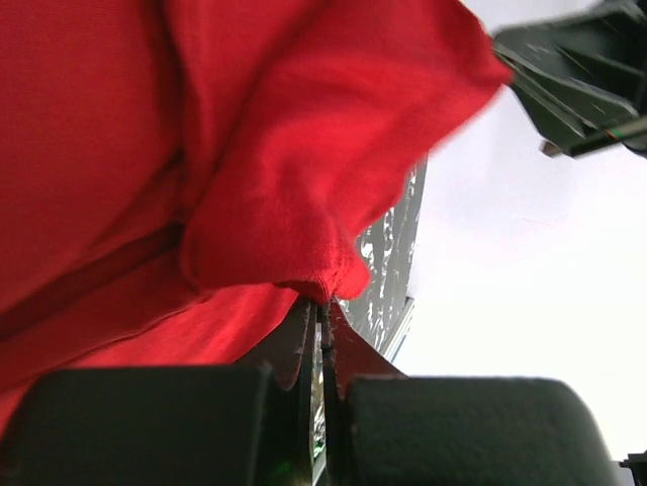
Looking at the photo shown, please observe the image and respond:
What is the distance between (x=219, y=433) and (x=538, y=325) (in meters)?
0.674

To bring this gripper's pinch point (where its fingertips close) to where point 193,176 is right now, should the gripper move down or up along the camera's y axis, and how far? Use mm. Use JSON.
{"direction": "up", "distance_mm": 44}

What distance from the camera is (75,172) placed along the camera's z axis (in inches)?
4.12

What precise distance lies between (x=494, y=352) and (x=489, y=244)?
0.736ft

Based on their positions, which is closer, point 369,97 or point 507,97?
point 369,97

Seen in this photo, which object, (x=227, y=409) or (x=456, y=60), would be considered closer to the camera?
(x=227, y=409)

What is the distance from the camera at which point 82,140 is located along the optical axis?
104 mm

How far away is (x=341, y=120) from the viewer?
6.64 inches

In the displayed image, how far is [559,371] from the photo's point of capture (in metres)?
0.632

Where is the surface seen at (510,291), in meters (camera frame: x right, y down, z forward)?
(0.281, 0.067, 0.596)

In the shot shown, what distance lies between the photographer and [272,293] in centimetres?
21.9

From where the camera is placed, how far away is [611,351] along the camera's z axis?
571mm

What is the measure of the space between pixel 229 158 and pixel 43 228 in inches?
2.47

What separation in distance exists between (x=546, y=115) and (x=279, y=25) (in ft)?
0.518

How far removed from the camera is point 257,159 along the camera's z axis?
5.52 inches

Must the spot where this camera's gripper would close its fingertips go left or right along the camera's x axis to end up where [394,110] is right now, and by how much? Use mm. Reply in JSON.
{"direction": "right", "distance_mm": 35}

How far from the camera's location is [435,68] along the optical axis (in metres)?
0.183

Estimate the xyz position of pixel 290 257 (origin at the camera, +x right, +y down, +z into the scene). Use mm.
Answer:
(-11, 4, 129)

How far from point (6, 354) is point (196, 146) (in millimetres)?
81

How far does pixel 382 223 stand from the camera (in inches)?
15.48

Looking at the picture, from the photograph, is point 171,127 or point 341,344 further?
point 171,127

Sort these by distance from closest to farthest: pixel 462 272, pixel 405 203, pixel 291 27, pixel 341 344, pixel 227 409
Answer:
pixel 227 409 → pixel 341 344 → pixel 291 27 → pixel 405 203 → pixel 462 272

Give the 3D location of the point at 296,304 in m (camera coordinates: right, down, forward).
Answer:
(-0.009, 0.018, 0.123)

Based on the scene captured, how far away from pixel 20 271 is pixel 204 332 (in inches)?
3.58

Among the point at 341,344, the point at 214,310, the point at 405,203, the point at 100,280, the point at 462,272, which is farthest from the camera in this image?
the point at 462,272

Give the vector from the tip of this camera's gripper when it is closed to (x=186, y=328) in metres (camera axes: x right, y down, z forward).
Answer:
(-0.058, 0.016, 0.020)

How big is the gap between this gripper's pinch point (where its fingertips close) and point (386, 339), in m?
0.469
